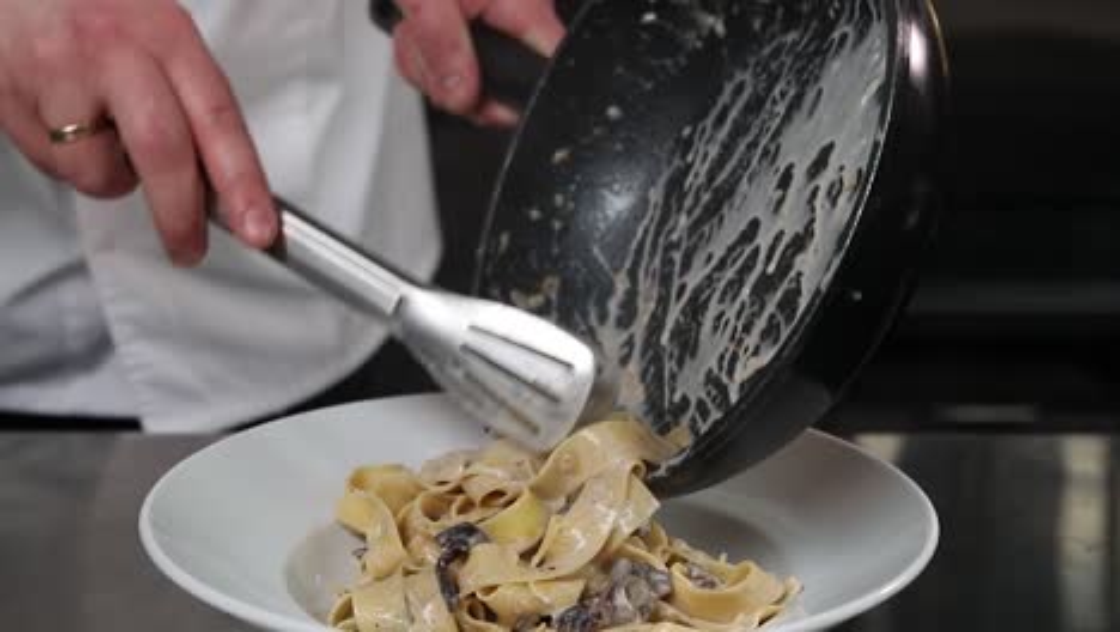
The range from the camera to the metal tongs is 1040 millimeters.
